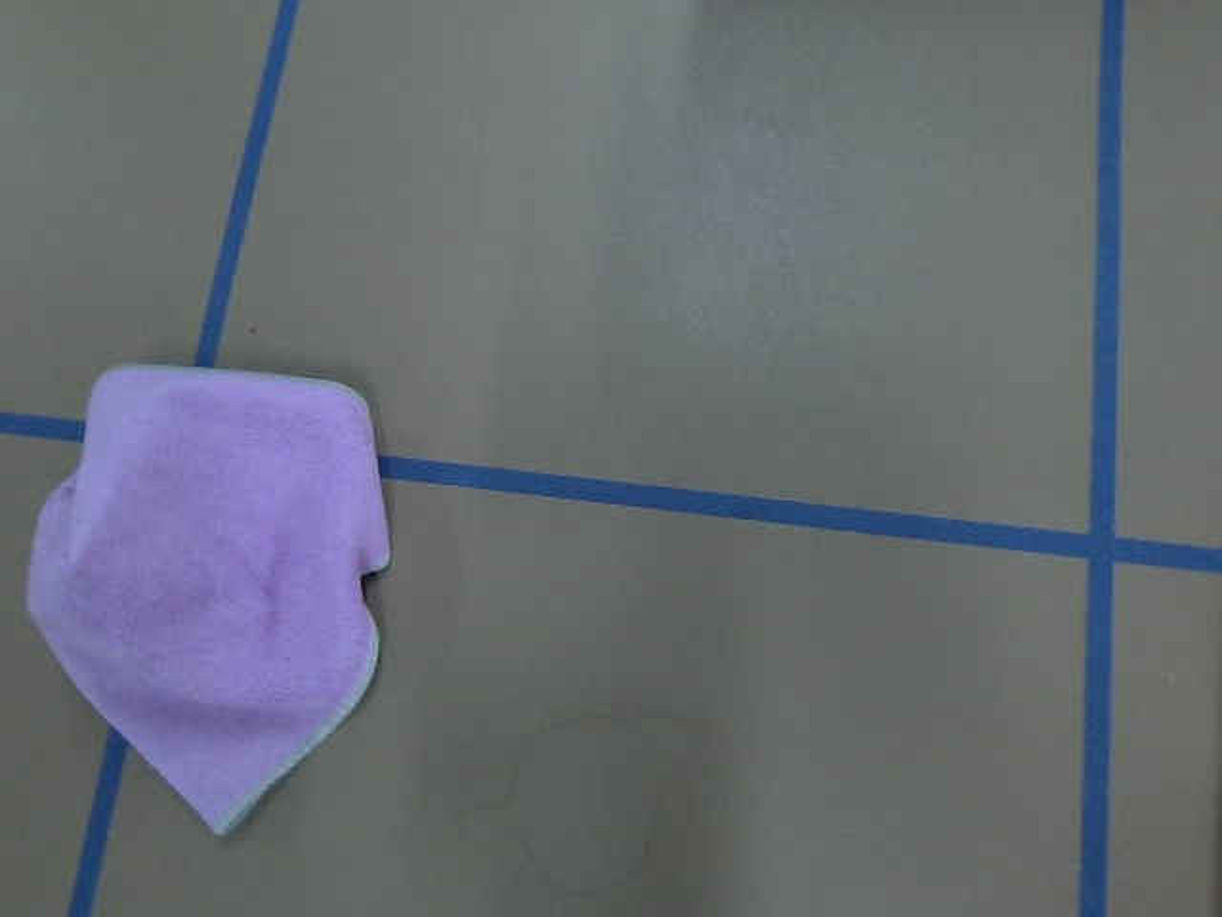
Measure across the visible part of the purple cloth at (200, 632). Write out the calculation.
Real size ≈ 17.4 cm
Endpoints: (181, 794), (233, 373)
Size in the image = √((233 − 181)² + (794 − 373)²) = 424 px
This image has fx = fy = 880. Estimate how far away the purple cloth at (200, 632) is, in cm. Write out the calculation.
Distance = focal length × real size / size in the image = 880 × 17.4 / 424 = 36.1 cm
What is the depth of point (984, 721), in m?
0.351
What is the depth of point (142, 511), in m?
0.322
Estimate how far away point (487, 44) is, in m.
0.431
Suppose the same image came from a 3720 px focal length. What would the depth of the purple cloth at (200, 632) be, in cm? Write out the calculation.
Distance = focal length × real size / size in the image = 3720 × 17.4 / 424 = 152.7 cm
